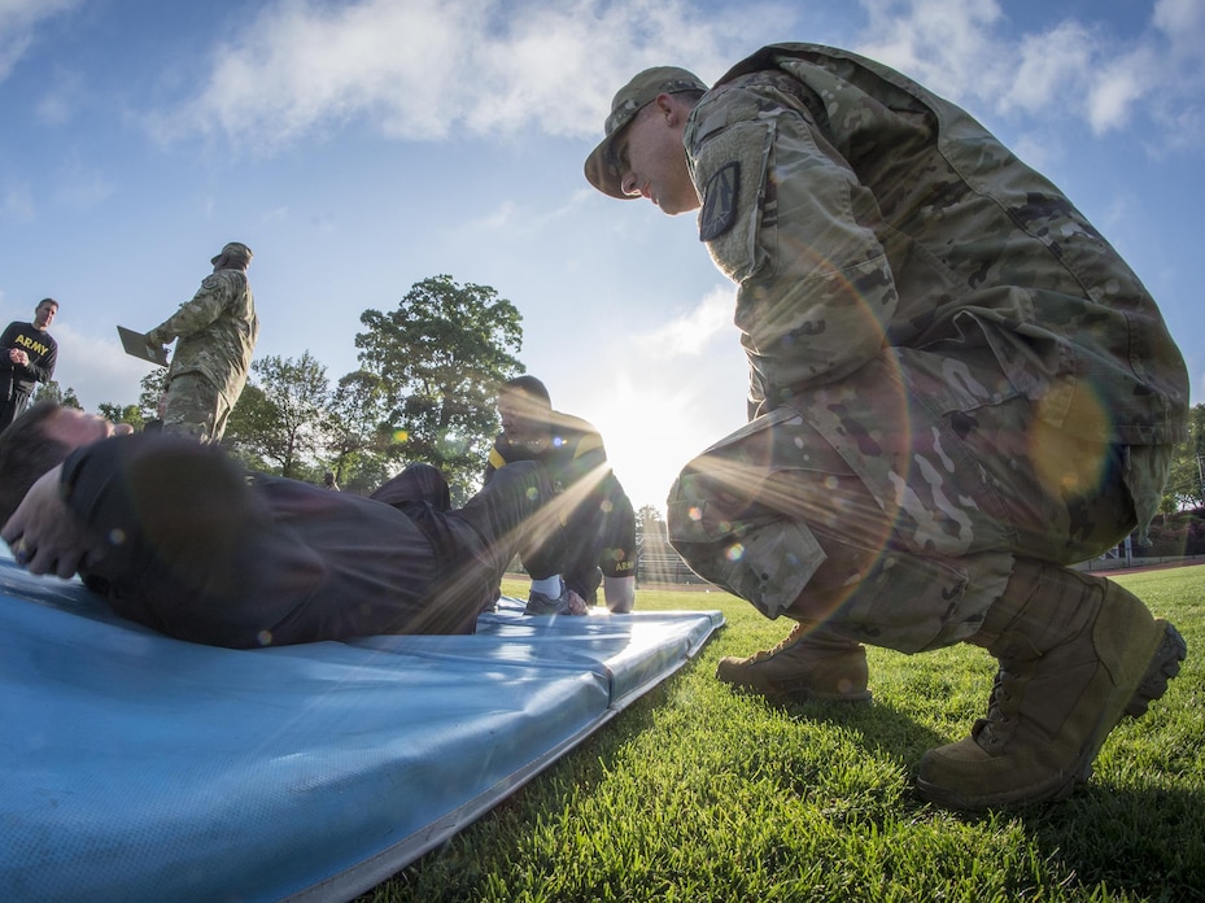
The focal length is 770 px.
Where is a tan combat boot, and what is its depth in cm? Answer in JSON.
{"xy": [1053, 689], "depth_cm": 83.1}
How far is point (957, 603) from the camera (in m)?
0.819
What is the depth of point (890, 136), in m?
0.976
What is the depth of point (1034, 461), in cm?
83.7
